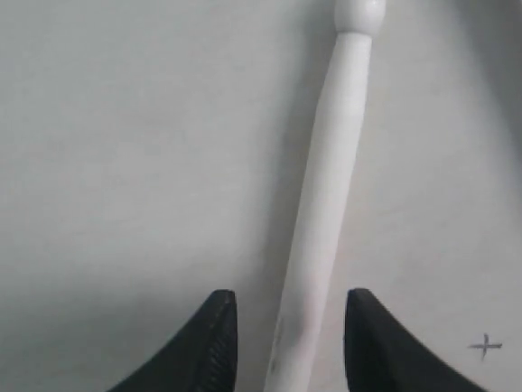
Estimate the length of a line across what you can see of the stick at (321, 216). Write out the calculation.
True size ≈ 1.4 cm
Opposite edges: (298, 212), (342, 220)
Size in the image = √((342 - 298)² + (220 - 212)²) = 45 px
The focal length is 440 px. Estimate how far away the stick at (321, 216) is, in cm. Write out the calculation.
Depth = focal length × true size / size in the image = 440 × 1.4 / 45 = 13.7 cm
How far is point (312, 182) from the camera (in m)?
0.139
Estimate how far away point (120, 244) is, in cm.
16.1
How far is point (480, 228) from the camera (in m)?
0.141
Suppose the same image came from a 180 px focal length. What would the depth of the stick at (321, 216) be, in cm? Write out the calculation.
Depth = focal length × true size / size in the image = 180 × 1.4 / 45 = 5.6 cm
